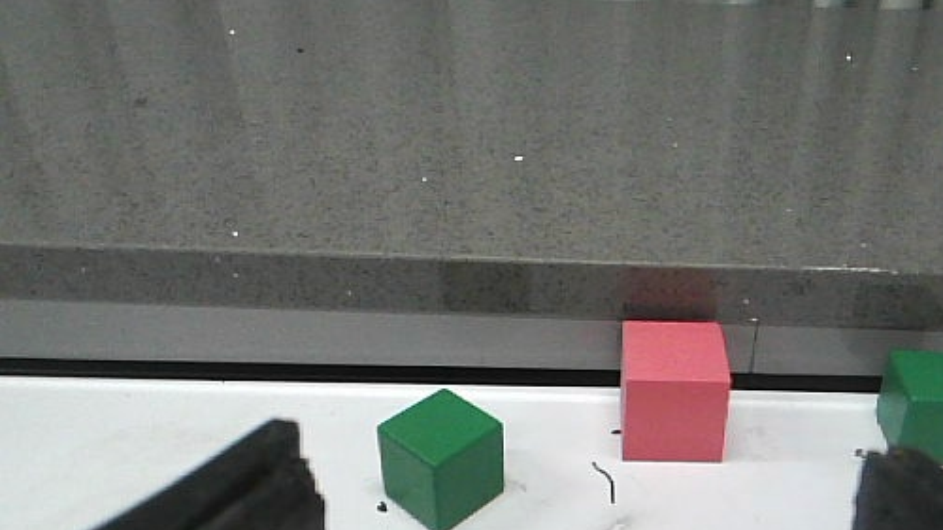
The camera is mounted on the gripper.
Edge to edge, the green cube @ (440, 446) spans 74 millimetres.
